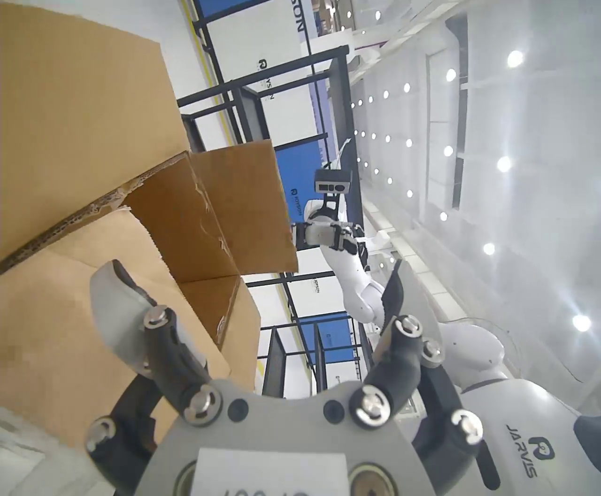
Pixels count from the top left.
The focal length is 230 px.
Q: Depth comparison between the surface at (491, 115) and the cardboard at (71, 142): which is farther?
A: The surface at (491, 115)
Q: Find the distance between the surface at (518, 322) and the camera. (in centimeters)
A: 341.0cm
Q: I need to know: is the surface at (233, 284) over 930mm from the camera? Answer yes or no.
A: No
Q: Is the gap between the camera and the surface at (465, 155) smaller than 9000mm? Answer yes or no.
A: Yes
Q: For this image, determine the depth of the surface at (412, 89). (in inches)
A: 162.2in
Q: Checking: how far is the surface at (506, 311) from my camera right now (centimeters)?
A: 360.8cm
